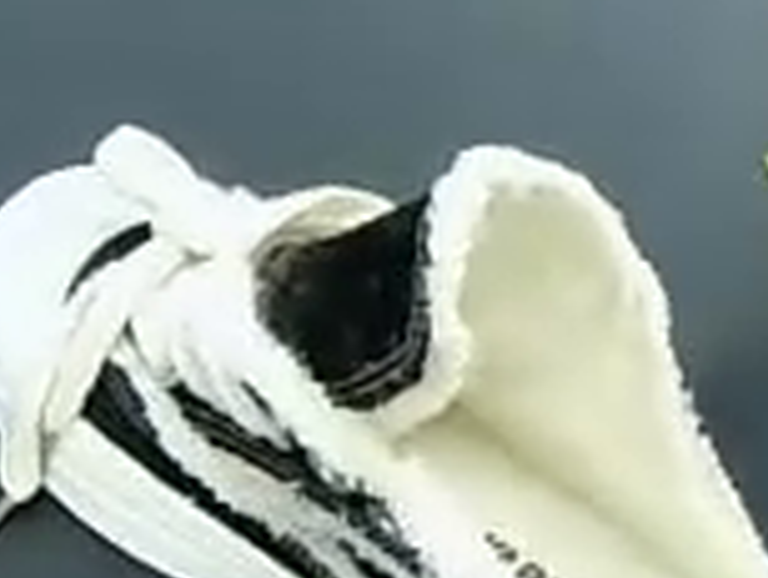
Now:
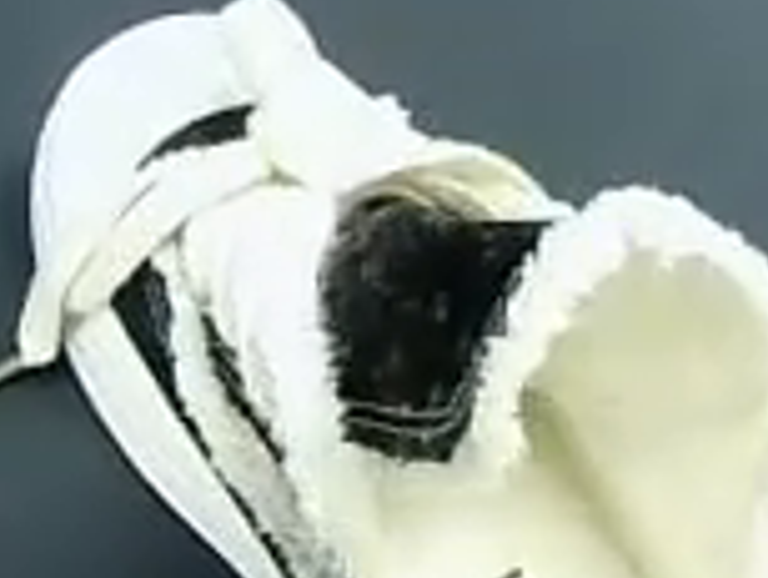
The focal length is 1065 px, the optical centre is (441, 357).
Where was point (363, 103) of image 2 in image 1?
[225, 195]
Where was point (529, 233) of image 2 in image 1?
[415, 206]
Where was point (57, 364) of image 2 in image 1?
[41, 494]
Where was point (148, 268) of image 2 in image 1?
[108, 369]
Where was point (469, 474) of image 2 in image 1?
[443, 379]
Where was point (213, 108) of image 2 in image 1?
[115, 229]
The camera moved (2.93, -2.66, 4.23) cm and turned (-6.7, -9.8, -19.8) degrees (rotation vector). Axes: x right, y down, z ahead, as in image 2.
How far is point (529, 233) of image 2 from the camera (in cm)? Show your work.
In image 1: (415, 206)
Lens distortion: small
Without the rotation = (415, 206) rotated by (6.7, 9.8, 19.8) degrees = (674, 107)
Parallax in x = 674 - 529 = 145 px
Pixels from centre = 674 - 441 = 233 px
Depth = (focal length * move right - pixels from centre * move ahead) / parallax = (1065 * 2.93 - 233 * 4.23) / 145 = (3120.45 - 985.59) / 145 = 2134.86 / 145 = 14.7 cm
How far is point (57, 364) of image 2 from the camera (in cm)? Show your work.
In image 1: (41, 494)
Lens distortion: too large to triangulate
Estimated depth: about 24.4 cm
